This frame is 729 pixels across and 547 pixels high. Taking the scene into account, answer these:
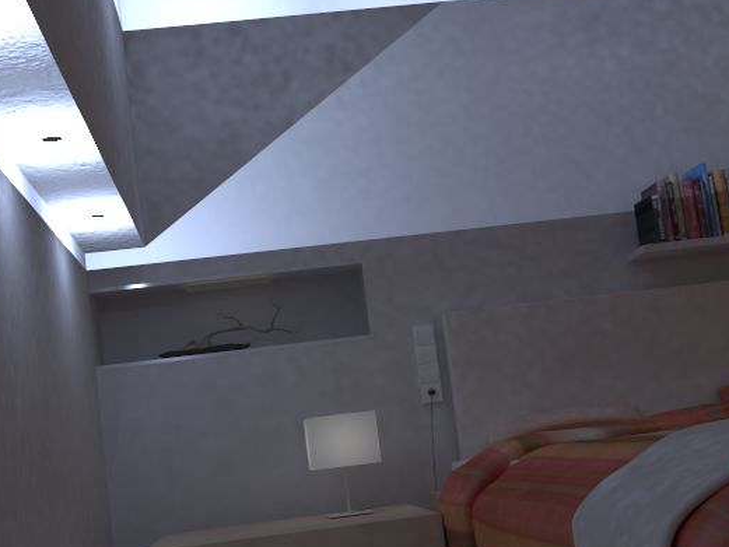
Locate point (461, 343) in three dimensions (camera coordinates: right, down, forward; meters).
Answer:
(0.35, 0.26, 4.53)

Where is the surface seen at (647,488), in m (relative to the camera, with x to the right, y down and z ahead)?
(0.45, 0.34, 1.98)

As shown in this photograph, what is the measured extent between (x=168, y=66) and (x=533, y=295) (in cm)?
163

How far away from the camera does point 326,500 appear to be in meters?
4.50

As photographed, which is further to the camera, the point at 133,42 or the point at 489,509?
the point at 133,42

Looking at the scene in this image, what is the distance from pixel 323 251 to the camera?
4.64 metres

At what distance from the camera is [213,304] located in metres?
4.87

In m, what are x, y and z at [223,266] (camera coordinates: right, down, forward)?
(-0.52, -0.03, 4.59)

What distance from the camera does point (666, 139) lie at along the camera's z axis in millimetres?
4826

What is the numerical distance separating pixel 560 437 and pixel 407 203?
1.44 m

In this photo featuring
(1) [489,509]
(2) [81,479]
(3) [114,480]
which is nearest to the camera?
(1) [489,509]

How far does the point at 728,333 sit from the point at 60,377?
246cm

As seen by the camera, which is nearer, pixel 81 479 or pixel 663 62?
pixel 81 479

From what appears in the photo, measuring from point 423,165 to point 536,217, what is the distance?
1.55 feet

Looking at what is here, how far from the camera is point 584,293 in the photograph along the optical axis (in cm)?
470

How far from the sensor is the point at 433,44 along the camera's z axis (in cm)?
480

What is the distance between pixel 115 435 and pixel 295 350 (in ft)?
2.37

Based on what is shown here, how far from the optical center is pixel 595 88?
4832mm

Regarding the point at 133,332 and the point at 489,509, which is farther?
the point at 133,332

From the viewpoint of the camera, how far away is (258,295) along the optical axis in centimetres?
489

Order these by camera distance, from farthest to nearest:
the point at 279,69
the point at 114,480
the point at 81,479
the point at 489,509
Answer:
the point at 279,69
the point at 114,480
the point at 81,479
the point at 489,509

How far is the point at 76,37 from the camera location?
292 centimetres

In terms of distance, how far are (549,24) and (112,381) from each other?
215cm
